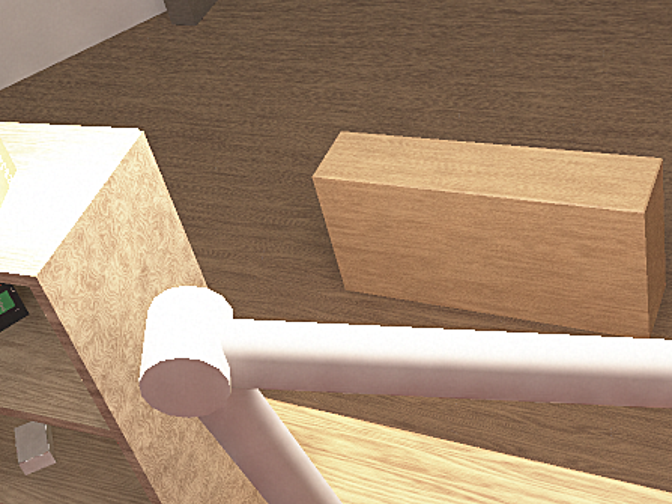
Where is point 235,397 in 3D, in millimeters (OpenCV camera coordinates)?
(-101, 146, 1062)

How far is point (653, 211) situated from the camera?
8.331ft

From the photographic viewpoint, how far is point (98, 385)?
113.0cm

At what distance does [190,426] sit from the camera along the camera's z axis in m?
1.320

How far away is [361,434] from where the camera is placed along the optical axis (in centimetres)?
176.9

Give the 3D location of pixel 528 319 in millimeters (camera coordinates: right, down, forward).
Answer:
(504, 178, 2854)

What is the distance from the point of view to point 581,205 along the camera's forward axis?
2.501m

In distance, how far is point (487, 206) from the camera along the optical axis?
2.620 metres

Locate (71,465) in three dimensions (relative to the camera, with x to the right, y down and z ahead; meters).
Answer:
(-0.377, 0.305, 1.494)

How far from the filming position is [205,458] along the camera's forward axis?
136.4 centimetres

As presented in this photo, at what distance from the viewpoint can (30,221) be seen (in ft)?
3.555

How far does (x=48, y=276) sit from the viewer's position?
1.034m
